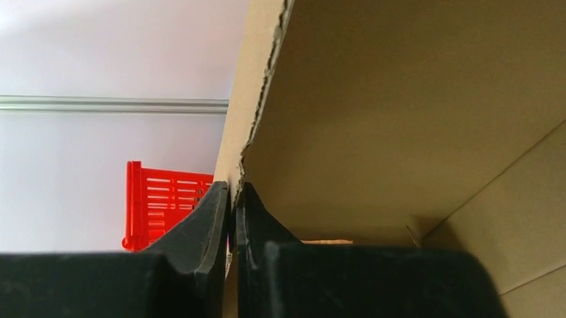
- Would the test x < width / 2 evaluate to true for the red basket near column 165, row 191?
- Yes.
- Which direction, right or left, would a camera pan that heads away from the brown cardboard box near column 413, row 71?
- Left.
